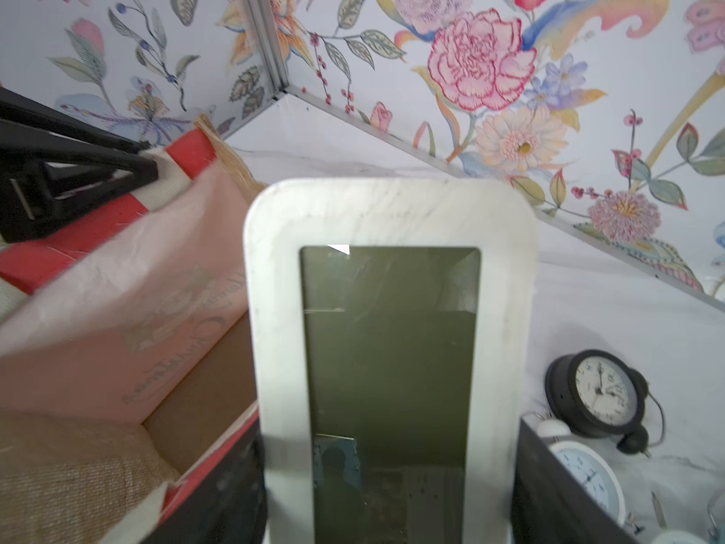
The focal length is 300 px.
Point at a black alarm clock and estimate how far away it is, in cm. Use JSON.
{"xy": [594, 390], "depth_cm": 33.4}
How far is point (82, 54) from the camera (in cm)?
43.2
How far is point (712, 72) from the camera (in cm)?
31.5
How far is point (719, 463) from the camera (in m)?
0.338
